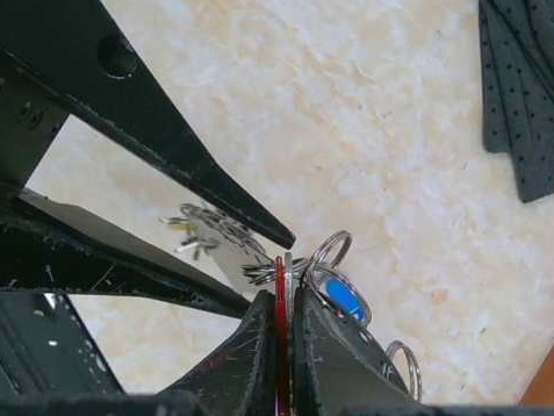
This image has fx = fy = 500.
What's the range from the camera to the spot at pixel (506, 187), in m? -> 0.476m
What margin of depth does the spot at pixel (524, 394) have over the spot at pixel (217, 307), in m? -> 0.319m
Compute the depth of the spot at pixel (488, 148) in camera coordinates. [m] -> 0.465m
How far is it from the spot at pixel (488, 148) over to the spot at pixel (524, 394), in m? -> 0.241m
Depth of the spot at pixel (266, 105) from the viewer, in m? -> 0.436m
Can you tell how far the spot at pixel (454, 363) is from the camera, in m? -> 0.456m
